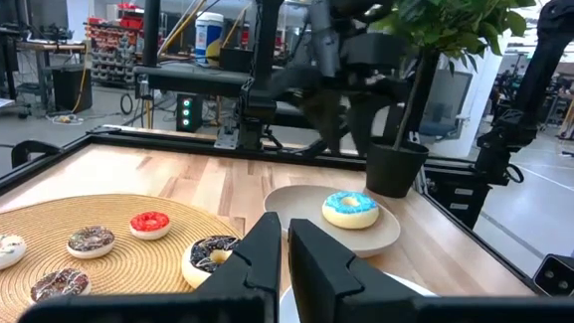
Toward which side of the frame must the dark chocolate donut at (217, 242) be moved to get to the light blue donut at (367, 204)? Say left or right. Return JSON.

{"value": "right"}

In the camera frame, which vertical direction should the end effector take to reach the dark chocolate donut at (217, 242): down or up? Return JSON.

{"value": "down"}

